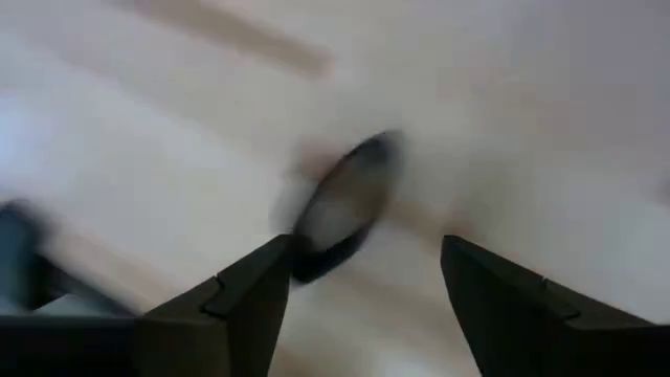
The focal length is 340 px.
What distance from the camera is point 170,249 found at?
15.3 cm

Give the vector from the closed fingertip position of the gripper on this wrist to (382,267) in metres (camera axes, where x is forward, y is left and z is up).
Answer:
(0.016, -0.007, -0.010)

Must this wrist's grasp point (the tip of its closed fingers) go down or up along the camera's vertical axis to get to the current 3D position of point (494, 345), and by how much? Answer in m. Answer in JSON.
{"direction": "down", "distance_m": 0.017}

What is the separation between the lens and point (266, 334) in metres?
0.081

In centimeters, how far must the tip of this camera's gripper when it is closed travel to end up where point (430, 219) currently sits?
2.4

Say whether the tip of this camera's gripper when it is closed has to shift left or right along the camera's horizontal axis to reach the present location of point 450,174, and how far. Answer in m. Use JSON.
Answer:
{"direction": "right", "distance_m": 0.027}

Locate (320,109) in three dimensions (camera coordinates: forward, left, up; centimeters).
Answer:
(11.6, 0.5, 2.7)

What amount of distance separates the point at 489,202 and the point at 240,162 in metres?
0.090

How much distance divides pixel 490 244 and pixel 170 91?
13.0 centimetres

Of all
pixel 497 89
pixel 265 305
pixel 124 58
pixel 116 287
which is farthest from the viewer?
pixel 116 287

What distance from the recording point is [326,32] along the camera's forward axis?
4.29 inches

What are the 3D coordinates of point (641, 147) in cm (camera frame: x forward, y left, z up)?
(9.2, -8.4, 1.2)

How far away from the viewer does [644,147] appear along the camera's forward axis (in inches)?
3.63

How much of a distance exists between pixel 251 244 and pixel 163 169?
49 mm

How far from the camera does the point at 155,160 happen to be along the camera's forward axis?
143 millimetres

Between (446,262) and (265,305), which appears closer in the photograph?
(265,305)

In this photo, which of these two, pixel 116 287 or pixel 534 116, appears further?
pixel 116 287

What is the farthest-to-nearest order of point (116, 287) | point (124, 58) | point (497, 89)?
point (116, 287), point (124, 58), point (497, 89)

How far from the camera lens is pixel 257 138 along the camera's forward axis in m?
0.126

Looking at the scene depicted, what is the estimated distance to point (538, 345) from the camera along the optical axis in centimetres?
6.3

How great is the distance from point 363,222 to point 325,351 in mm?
69

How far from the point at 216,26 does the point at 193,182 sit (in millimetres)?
61

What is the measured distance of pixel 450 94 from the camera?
0.338 ft

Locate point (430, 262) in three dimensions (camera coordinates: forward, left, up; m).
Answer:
(0.119, -0.033, -0.025)

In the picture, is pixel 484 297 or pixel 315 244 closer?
pixel 484 297

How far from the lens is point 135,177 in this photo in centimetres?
14.8
